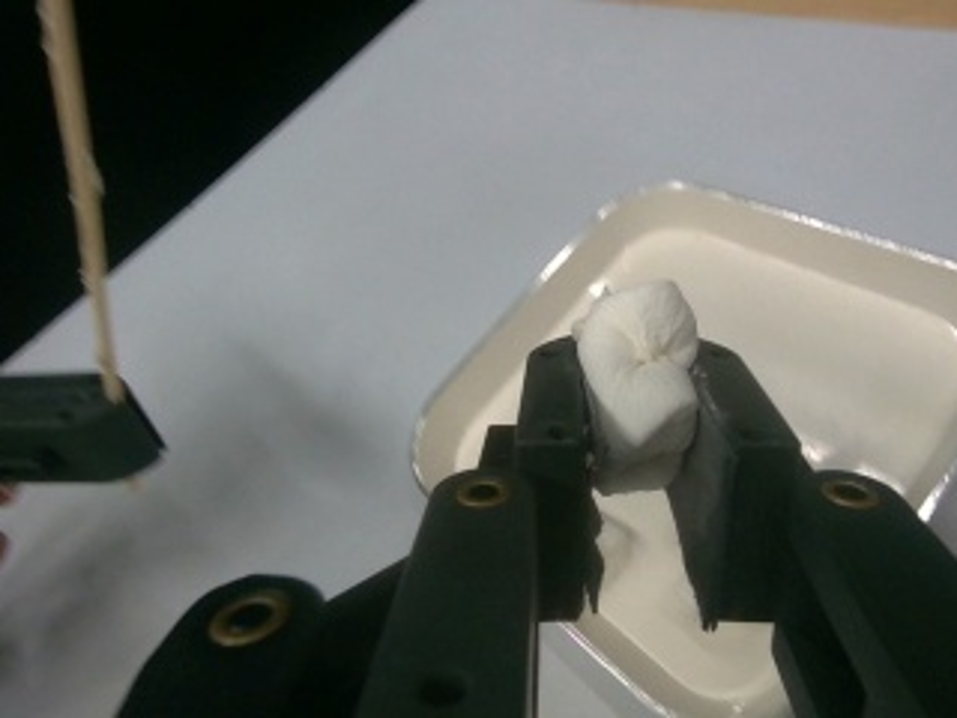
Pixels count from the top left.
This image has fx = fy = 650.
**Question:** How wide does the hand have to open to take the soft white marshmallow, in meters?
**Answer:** 0.014 metres

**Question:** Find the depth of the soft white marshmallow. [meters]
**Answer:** 0.102 metres

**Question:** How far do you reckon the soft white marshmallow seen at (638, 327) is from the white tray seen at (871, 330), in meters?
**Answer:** 0.135 metres

